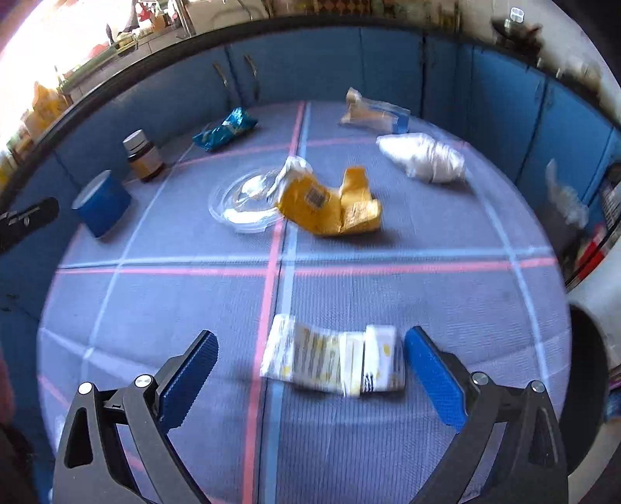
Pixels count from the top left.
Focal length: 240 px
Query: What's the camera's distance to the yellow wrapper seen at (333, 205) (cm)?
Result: around 15.3 centimeters
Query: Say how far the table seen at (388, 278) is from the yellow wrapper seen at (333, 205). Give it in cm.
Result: around 5.9 centimeters
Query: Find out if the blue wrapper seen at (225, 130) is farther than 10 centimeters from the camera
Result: yes
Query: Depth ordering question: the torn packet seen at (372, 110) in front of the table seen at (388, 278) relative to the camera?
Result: no
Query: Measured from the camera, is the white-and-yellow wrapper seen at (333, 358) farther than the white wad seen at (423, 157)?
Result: no
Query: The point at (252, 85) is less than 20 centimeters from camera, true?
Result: no
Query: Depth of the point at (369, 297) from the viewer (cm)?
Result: around 13.1 centimeters
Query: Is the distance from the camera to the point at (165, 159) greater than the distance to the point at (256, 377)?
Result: yes
